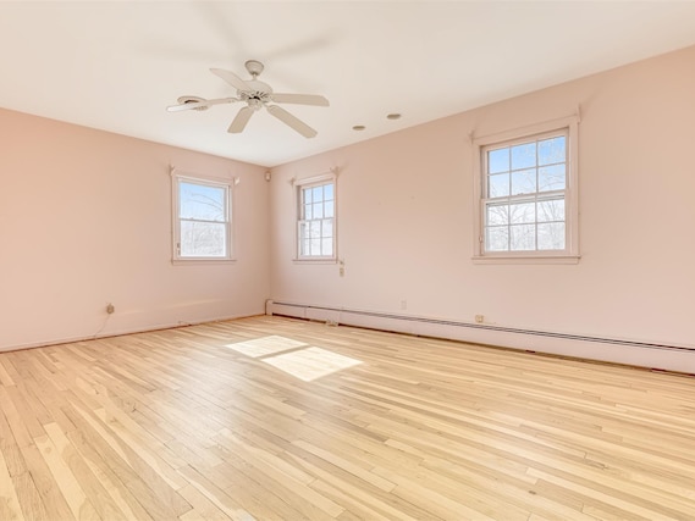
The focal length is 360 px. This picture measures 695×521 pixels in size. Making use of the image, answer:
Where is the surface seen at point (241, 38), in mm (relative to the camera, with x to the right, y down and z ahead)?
(-831, -1743, 2811)

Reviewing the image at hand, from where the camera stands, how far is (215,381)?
118 inches

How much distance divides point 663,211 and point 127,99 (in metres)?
5.35

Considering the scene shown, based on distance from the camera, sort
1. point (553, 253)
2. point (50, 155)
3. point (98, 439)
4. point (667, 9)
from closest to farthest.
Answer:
point (98, 439), point (667, 9), point (553, 253), point (50, 155)

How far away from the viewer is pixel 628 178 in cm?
327

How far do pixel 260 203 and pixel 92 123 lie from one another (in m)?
2.76

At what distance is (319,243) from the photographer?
20.2ft

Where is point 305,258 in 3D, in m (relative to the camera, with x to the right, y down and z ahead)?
(-0.72, -0.04, 6.22)

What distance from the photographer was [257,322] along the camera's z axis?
19.2ft

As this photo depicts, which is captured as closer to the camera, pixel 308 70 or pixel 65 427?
pixel 65 427

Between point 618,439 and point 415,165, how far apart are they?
144 inches

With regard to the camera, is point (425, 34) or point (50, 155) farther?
point (50, 155)

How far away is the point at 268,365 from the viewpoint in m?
3.45

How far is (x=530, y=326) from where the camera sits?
3839 mm

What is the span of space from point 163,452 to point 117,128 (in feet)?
14.7

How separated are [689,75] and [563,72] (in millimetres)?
943

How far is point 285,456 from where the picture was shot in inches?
72.4

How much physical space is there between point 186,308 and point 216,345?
172 cm

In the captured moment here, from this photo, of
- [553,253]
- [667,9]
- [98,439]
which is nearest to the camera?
[98,439]

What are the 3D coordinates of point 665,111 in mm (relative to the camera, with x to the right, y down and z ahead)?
(2773, -1302, 3111)

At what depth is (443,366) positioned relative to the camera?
336cm

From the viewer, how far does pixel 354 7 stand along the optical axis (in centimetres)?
250
